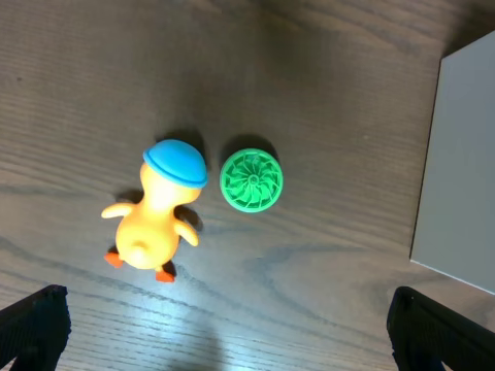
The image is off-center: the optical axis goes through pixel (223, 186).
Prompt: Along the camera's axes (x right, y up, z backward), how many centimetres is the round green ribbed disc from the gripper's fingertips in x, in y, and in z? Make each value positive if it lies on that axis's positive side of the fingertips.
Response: (2.4, 4.2, -17.5)

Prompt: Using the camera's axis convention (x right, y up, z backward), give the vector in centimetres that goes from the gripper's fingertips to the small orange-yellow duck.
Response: (-5.4, 0.0, -15.9)

